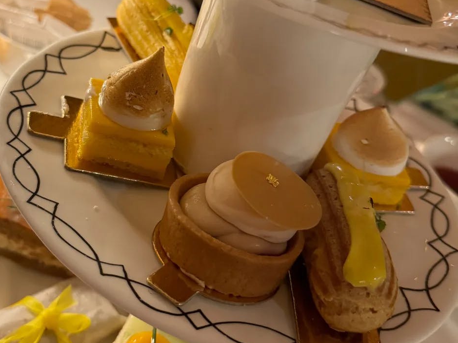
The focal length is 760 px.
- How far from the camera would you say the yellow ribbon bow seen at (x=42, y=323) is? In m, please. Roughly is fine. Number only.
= 0.38
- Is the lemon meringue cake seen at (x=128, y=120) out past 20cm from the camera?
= Yes.
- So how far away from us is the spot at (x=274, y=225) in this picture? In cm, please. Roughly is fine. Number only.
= 30
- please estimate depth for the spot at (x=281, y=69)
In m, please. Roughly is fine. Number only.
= 0.32
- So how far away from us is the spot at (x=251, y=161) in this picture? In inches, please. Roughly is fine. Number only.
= 12
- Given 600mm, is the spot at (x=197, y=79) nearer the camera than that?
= Yes.
